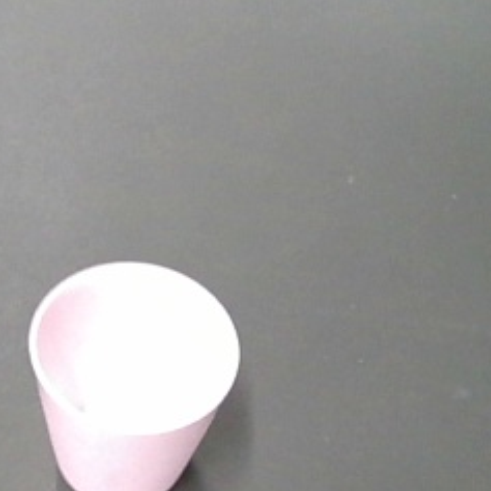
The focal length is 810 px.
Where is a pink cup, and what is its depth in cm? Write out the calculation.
Pixel: (135, 347)
Opposite edges: (113, 264), (168, 489)
Span in the image = sqrt((168 - 113)**2 + (489 - 264)**2) = 232 px
True span ~ 9.2 cm
Depth = focal length * true span / span in the image = 810 * 9.2 / 232 = 32.1 cm
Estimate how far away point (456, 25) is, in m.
0.634
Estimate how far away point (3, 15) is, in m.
0.563
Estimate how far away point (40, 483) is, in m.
0.335
